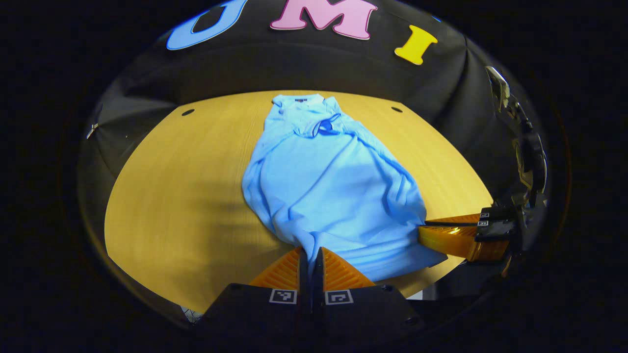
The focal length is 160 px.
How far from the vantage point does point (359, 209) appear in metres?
0.201

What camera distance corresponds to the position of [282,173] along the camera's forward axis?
0.238 meters

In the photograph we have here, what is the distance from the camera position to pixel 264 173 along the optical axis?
22.8 cm

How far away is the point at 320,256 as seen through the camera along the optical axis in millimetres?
115

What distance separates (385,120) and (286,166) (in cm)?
38.2

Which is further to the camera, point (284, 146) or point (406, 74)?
point (406, 74)

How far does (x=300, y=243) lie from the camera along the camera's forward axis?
137 mm

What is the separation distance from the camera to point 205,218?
0.173 m

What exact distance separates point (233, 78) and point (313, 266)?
664 millimetres

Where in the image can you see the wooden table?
[171,195]

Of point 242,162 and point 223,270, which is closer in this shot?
point 223,270

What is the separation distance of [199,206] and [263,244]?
4.64 inches

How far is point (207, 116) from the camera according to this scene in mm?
362

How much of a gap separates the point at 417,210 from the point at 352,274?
0.165m

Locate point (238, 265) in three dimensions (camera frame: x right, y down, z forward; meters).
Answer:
(-0.091, 0.112, 0.141)

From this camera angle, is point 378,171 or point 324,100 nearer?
point 378,171

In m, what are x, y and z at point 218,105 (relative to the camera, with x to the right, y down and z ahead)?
(-0.352, -0.302, 0.421)

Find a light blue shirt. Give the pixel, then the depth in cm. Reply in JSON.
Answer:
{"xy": [333, 186], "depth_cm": 23.0}

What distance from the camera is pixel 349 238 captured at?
0.547 ft
